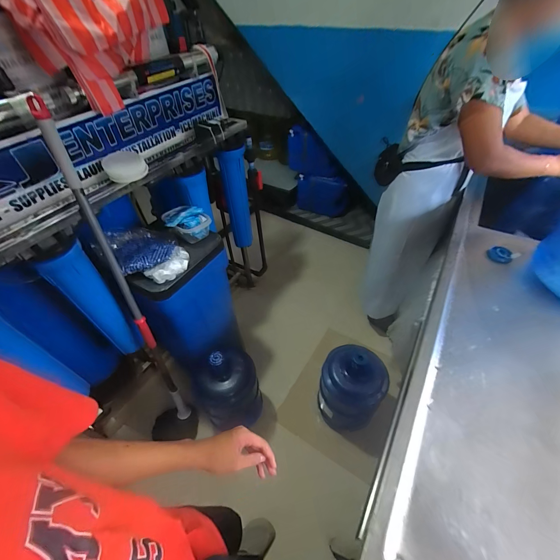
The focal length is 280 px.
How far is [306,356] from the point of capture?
161.1 cm

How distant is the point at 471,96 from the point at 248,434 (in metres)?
0.964

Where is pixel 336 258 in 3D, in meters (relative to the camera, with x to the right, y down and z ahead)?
(0.399, -0.153, 1.983)

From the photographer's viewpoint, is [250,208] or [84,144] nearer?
[84,144]

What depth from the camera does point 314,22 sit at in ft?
4.788

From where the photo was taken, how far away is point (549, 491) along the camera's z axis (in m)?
0.427

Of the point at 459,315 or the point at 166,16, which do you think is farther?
the point at 166,16

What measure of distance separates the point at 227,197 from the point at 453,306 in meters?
1.097

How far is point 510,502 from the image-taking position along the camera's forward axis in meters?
0.421

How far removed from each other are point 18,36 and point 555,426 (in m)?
1.347

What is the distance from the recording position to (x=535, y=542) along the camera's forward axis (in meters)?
0.389

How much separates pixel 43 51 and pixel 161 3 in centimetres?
33.2

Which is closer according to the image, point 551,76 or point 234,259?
point 551,76

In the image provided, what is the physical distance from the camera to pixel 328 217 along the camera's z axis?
7.795ft

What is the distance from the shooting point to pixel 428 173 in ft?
3.277

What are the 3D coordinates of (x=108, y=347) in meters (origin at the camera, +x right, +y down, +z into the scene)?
(-0.799, 0.316, 1.309)

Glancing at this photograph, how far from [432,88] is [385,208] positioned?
438 mm

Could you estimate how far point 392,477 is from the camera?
1.474 ft

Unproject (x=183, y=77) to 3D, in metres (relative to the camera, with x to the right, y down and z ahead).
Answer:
(-0.313, -0.661, 0.914)

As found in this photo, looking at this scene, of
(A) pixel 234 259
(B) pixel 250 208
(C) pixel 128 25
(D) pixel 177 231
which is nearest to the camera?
(C) pixel 128 25

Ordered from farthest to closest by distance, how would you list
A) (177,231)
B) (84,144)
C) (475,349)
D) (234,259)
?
(234,259)
(177,231)
(84,144)
(475,349)

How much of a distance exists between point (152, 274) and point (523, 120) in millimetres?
1359

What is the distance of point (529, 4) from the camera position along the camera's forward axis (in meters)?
0.763
